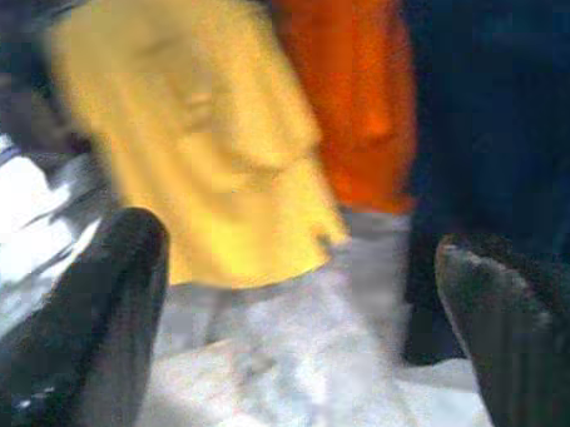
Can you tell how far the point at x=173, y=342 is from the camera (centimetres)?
116 centimetres
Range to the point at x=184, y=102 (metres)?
0.88 metres
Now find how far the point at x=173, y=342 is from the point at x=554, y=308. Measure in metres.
1.16 metres
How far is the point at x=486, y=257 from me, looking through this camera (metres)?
0.08 metres
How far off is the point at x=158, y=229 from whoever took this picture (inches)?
4 inches
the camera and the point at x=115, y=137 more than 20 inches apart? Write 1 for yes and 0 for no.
1
